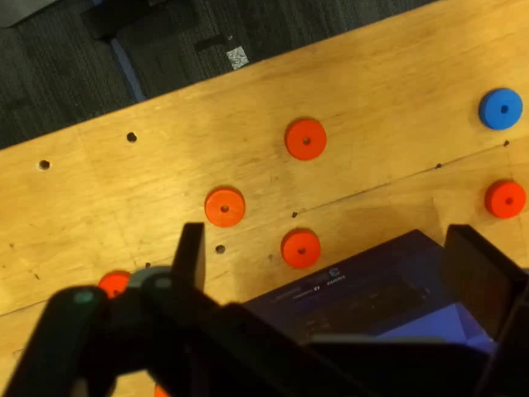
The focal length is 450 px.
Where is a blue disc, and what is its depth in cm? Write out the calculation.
Location: (501, 102)
Edges: (479, 109), (521, 109)
Apparent size = 521 − 479 = 42 px
Actual size ≈ 3.9 cm
Depth = focal length × actual size ÷ apparent size = 450 × 3.9 ÷ 42 = 41.8 cm
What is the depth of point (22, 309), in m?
0.42
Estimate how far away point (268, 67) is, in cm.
38.6
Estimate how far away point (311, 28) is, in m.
1.23
